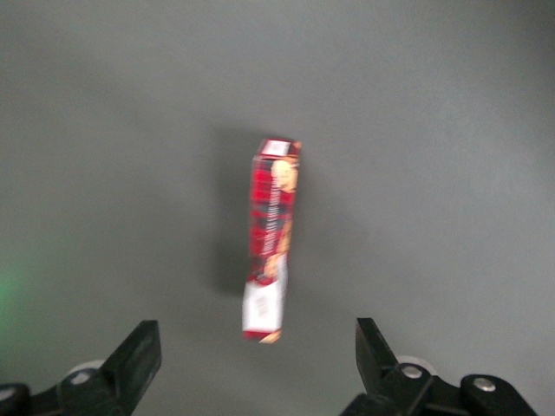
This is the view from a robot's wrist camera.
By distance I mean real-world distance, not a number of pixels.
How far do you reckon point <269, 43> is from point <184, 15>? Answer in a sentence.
The distance is about 9.9 cm.
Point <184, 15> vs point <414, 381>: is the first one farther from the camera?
yes
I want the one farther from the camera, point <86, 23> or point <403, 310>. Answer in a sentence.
Point <403, 310> is further away.
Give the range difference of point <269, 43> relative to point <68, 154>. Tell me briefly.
Approximately -6.2 cm.
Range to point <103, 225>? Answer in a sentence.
Point <103, 225> sits about 46.7 cm away.
